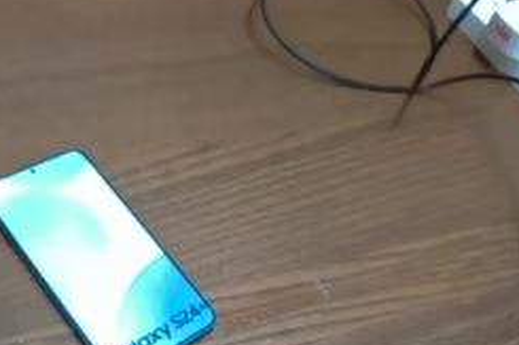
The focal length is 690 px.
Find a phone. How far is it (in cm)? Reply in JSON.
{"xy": [136, 310], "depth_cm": 40.5}
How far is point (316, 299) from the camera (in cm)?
44.9
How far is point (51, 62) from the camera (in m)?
0.519
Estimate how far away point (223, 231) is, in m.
0.463
